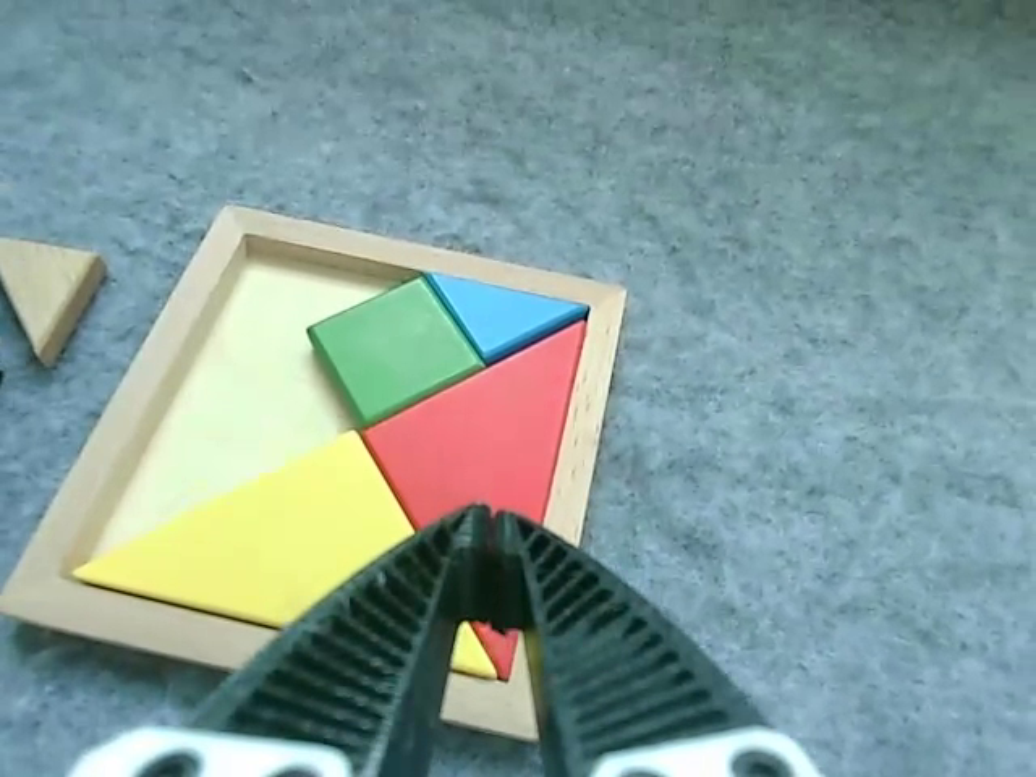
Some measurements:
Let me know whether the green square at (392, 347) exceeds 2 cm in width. yep
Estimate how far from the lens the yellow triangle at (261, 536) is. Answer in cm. 16.4 cm
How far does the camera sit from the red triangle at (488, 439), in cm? 18.1 cm
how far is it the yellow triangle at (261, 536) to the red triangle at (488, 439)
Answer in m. 0.056 m
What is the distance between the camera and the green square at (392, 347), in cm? 19.2 cm
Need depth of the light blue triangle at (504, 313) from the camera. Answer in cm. 20.0 cm
